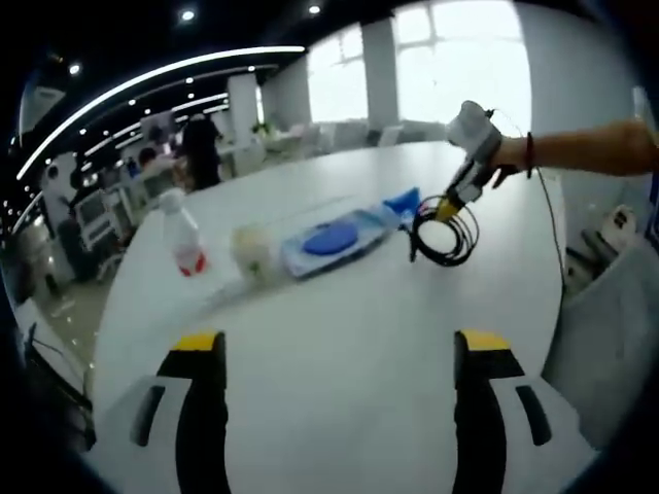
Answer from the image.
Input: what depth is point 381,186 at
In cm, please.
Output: ~66.1 centimeters
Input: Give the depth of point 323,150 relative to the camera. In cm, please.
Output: ~252.6 centimeters
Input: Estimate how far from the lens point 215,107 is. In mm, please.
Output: ~4500 millimeters
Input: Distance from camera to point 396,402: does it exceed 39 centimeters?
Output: No
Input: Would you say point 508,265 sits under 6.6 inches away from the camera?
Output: No
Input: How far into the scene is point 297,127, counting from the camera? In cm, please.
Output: ~317.3 centimeters
